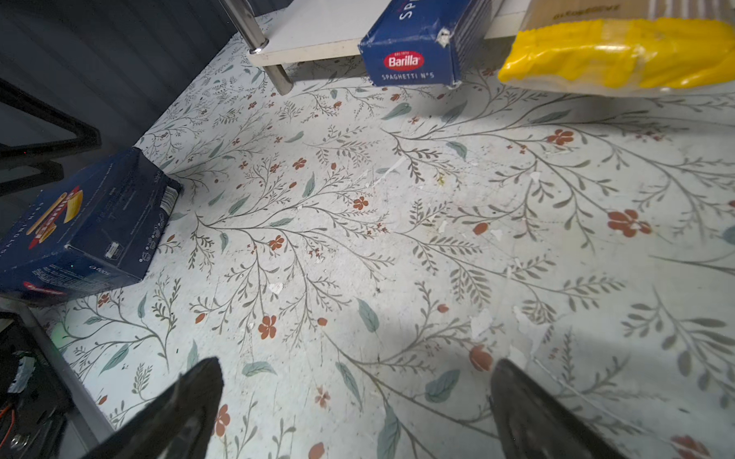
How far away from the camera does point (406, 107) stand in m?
0.293

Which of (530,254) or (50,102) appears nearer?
(530,254)

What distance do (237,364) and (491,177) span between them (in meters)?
0.238

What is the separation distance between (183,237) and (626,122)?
42.5 cm

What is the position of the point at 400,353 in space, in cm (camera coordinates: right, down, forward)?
(2.0, 7.3, 17.7)

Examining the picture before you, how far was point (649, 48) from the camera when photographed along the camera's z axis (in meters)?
0.120

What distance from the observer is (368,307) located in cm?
19.9

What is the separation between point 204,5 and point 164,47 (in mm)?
159

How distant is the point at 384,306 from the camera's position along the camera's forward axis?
0.195 m

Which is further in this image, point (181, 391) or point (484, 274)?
point (484, 274)

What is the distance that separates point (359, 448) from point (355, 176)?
19.8 cm

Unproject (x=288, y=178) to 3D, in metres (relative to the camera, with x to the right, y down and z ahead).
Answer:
(-0.089, -0.054, 0.302)

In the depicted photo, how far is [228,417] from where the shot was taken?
19.3cm

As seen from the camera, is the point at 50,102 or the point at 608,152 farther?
the point at 50,102

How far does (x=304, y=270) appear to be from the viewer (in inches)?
9.18

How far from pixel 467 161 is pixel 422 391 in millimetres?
165

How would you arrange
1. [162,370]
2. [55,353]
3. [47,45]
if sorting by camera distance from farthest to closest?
1. [47,45]
2. [55,353]
3. [162,370]

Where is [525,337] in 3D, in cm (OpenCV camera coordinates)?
(8.7, 5.6, 16.0)

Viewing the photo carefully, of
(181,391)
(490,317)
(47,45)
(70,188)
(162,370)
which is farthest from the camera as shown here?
(47,45)

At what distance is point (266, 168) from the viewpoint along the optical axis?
326mm

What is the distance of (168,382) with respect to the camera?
0.733 feet

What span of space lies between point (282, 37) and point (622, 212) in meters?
0.388

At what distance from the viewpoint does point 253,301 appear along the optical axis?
23.5 cm
